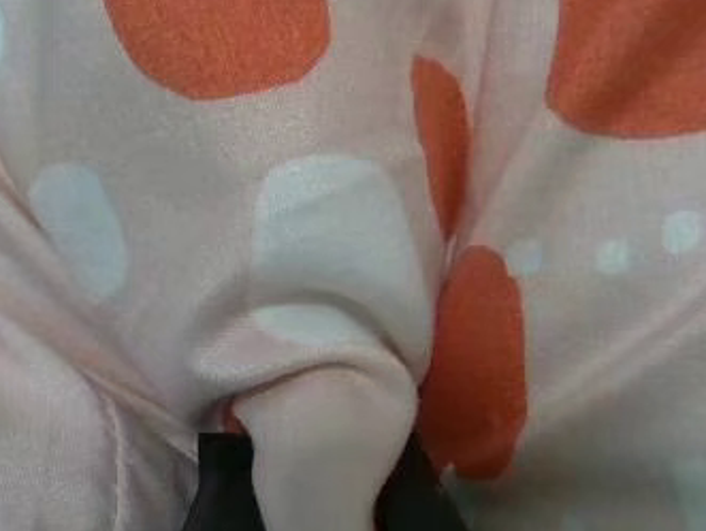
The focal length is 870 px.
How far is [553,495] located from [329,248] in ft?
0.116

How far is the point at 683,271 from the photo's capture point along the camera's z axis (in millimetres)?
86

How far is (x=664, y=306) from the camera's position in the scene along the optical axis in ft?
0.282

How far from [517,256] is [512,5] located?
0.027 metres

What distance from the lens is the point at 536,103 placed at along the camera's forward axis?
0.093 meters

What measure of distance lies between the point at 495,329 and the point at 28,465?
49mm

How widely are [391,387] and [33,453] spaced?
37mm

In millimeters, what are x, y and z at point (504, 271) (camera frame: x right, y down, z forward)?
(15, 1, 92)

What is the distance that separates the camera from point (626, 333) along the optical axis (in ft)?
0.285

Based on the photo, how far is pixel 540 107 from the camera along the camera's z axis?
9.3 cm

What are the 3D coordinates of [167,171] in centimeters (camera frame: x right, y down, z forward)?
(-1.7, -0.9, 7.8)

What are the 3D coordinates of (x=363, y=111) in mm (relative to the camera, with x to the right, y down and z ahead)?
(1, -14, 82)

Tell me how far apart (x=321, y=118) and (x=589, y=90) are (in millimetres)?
29

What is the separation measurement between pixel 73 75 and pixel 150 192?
0.014m

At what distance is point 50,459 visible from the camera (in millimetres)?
83

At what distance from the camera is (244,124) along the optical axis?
0.251ft

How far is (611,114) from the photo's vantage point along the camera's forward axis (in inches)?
3.53

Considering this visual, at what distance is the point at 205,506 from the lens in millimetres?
69
